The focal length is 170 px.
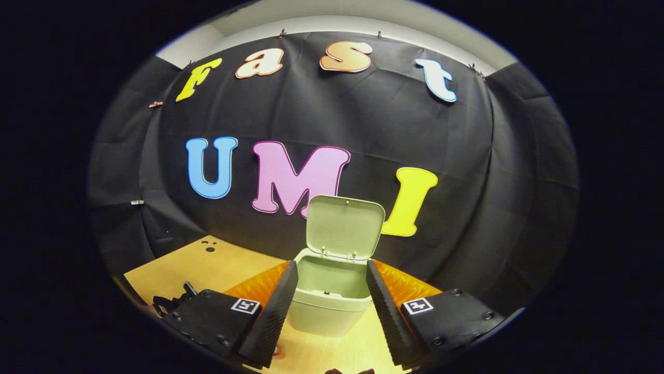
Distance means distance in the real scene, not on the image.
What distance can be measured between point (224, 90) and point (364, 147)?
654mm

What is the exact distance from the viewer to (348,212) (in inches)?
15.55

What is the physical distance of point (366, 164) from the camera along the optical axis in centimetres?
52.9

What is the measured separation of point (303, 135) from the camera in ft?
1.702

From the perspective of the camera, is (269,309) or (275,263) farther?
(275,263)

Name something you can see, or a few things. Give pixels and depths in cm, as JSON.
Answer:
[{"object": "lid", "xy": [345, 226], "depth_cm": 40.7}, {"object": "bin", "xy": [328, 296], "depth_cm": 25.9}]

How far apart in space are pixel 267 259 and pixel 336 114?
78.3 centimetres

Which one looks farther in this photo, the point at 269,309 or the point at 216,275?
the point at 216,275

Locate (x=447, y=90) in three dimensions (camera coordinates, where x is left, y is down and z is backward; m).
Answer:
(-0.480, -0.485, -0.428)

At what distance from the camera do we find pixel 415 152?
503 millimetres

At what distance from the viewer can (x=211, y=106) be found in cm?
45.8

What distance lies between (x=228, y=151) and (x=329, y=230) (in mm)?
503

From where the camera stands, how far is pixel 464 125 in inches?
17.83

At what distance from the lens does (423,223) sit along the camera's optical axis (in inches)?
22.37

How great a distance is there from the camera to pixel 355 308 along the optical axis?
9.84 inches

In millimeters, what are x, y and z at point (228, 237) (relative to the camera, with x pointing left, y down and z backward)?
(560, 273, -739)

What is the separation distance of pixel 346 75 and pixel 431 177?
0.516 metres

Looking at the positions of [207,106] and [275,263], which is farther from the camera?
[275,263]
